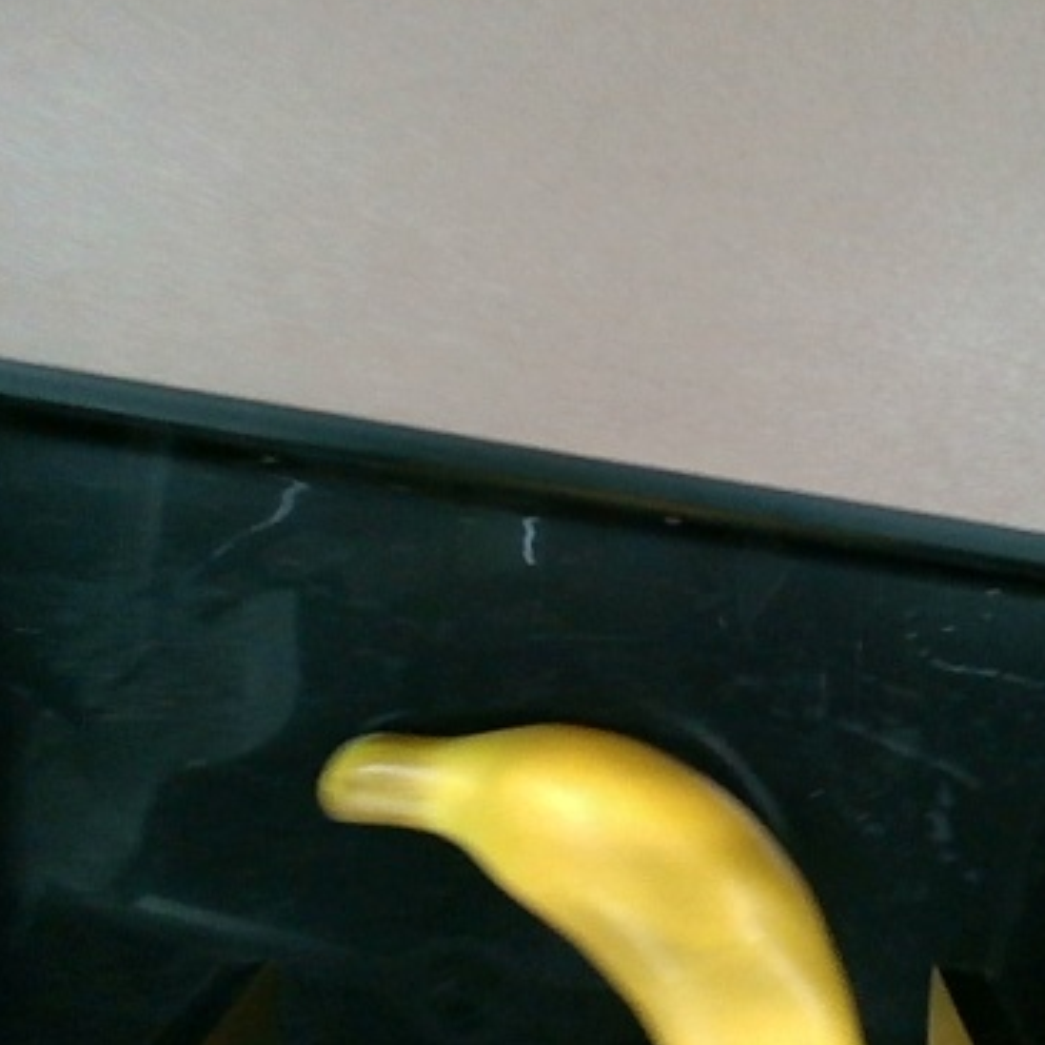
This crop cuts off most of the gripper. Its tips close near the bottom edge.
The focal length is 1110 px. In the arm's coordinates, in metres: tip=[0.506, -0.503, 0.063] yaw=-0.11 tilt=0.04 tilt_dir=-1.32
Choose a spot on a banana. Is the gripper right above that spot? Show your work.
Banana: at (603, 835)
Going straight down, the gripper lands at: (614, 921)
Error right in the picture ≈ -0.001 m
Error up in the picture ≈ 0.016 m
Picture right, in the arm's axes = (cos(yaw), sin(yaw)) = (cos(-0.11), sin(-0.11)) = (0.994, -0.110)
Picture up, in the arm's axes = (-sin(yaw), cos(yaw)) = (0.110, 0.994)
Move = error right × picture right + error up × picture up = -0.001 × (0.994, -0.110) + 0.016 × (0.110, 0.994) = (0.001, 0.016) m
Goal = tip + move = (0.506, -0.503) + (0.001, 0.016) = (0.507, -0.487) m
Distance to move = √(0.001² + 0.016²) = 0.016 m
Lined up (within 0.02 m)? 0.016 < 0.02, so yes
